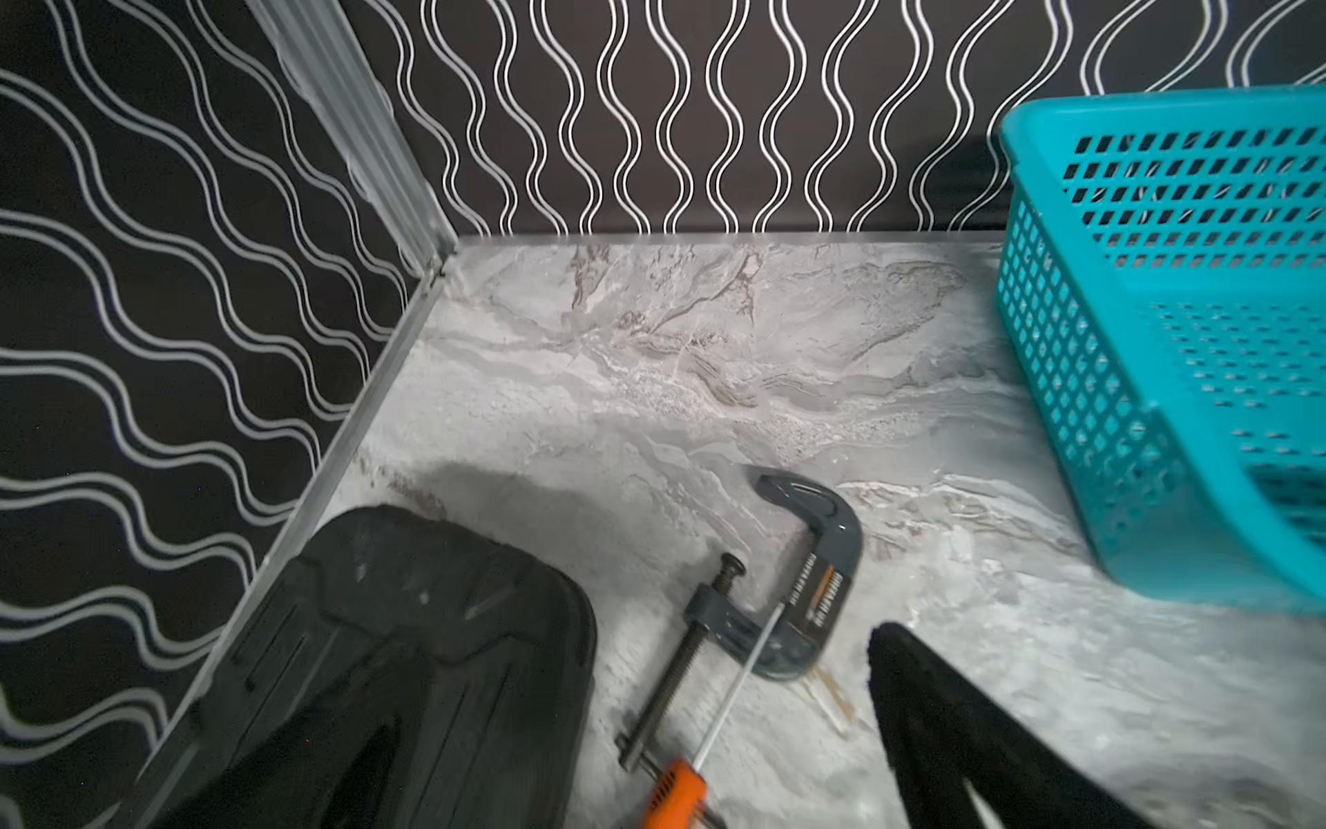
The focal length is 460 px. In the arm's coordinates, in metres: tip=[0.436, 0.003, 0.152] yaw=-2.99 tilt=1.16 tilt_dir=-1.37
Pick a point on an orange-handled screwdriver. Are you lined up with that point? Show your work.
Orange-handled screwdriver: at (674, 789)
Spot straight below the gripper: (688, 732)
Error right in the image ≈ -0.005 m
Error up in the image ≈ -0.018 m
Image right, in the arm's axes = (cos(yaw), sin(yaw)) = (cos(-2.99), sin(-2.99)) = (-0.989, -0.151)
Image up, in the arm's axes = (-sin(yaw), cos(yaw)) = (0.151, -0.989)
Move = error right · image right + error up · image up = -0.005 · (-0.989, -0.151) + (-0.018) · (0.151, -0.989) = (0.002, 0.019) m
New position = tip + move = (0.436, 0.003) + (0.002, 0.019) = (0.438, 0.022) m
Distance to move = √(0.002² + 0.019²) = 0.019 m
Lined up (within 0.02 m)? 0.019 < 0.02, so yes
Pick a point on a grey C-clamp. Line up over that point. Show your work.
Grey C-clamp: at (810, 574)
Spot straight below the gripper: (688, 732)
Error right in the image ≈ 0.064 m
Error up in the image ≈ 0.059 m
Image right, in the arm's axes = (cos(yaw), sin(yaw)) = (cos(-2.99), sin(-2.99)) = (-0.989, -0.151)
Image up, in the arm's axes = (-sin(yaw), cos(yaw)) = (0.151, -0.989)
Move = error right · image right + error up · image up = 0.064 · (-0.989, -0.151) + 0.059 · (0.151, -0.989) = (-0.054, -0.068) m
New position = tip + move = (0.436, 0.003) + (-0.054, -0.068) = (0.382, -0.065) m
Distance to move = √((-0.054)² + (-0.068)²) = 0.087 m
Lined up before the move (within 0.02 m)? 0.087 ≥ 0.02, so no
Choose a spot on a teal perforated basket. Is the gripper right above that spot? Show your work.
Teal perforated basket: at (1076, 374)
Spot straight below the gripper: (688, 732)
Error right in the image ≈ 0.195 m
Error up in the image ≈ 0.127 m
Image right, in the arm's axes = (cos(yaw), sin(yaw)) = (cos(-2.99), sin(-2.99)) = (-0.989, -0.151)
Image up, in the arm's axes = (-sin(yaw), cos(yaw)) = (0.151, -0.989)
Move = error right · image right + error up · image up = 0.195 · (-0.989, -0.151) + 0.127 · (0.151, -0.989) = (-0.174, -0.155) m
New position = tip + move = (0.436, 0.003) + (-0.174, -0.155) = (0.262, -0.152) m
Distance to move = √((-0.174)² + (-0.155)²) = 0.233 m
Lined up (within 0.02 m)? 0.233 ≥ 0.02, so no
